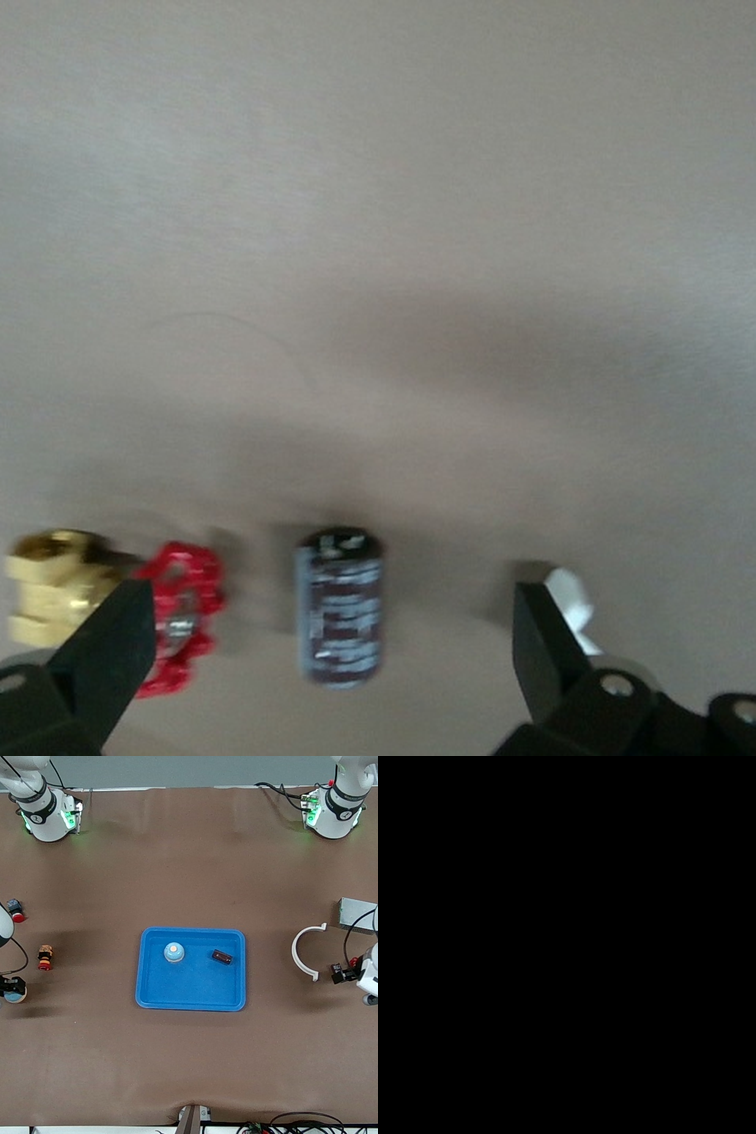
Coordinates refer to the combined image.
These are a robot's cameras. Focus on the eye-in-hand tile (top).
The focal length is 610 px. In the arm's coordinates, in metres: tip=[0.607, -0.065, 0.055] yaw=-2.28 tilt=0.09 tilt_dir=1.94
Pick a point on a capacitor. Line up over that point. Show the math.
Capacitor: at (337, 610)
Going straight down, the gripper lands at: (346, 552)
Gap right in the image: about -0.002 m
Gap up in the image: about -0.018 m
Image right, in the arm's axes = (cos(yaw), sin(yaw)) = (cos(-2.28), sin(-2.28)) = (-0.651, -0.759)
Image up, in the arm's axes = (-sin(yaw), cos(yaw)) = (0.759, -0.651)
Move = gap right * image right + gap up * image up = -0.002 * (-0.651, -0.759) + (-0.018) * (0.759, -0.651) = (-0.012, 0.013) m
Goal = tip + move = (0.607, -0.065) + (-0.012, 0.013) = (0.595, -0.052) m
Length of the move = sqrt((-0.012)^2 + 0.013^2) = 0.018 m
Lined up already (within 0.02 m)? 0.018 < 0.02, so yes
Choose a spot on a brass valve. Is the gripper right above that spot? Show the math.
Brass valve: at (54, 594)
Going straight down, the gripper lands at: (346, 552)
Gap right in the image: about -0.101 m
Gap up in the image: about -0.016 m
Image right, in the arm's axes = (cos(yaw), sin(yaw)) = (cos(-2.28), sin(-2.28)) = (-0.651, -0.759)
Image up, in the arm's axes = (-sin(yaw), cos(yaw)) = (0.759, -0.651)
Move = gap right * image right + gap up * image up = -0.101 * (-0.651, -0.759) + (-0.016) * (0.759, -0.651) = (0.054, 0.087) m
Goal = tip + move = (0.607, -0.065) + (0.054, 0.087) = (0.661, 0.022) m
Length of the move = sqrt(0.054^2 + 0.087^2) = 0.102 m
Lined up (within 0.02 m)? 0.102 >= 0.02, so no
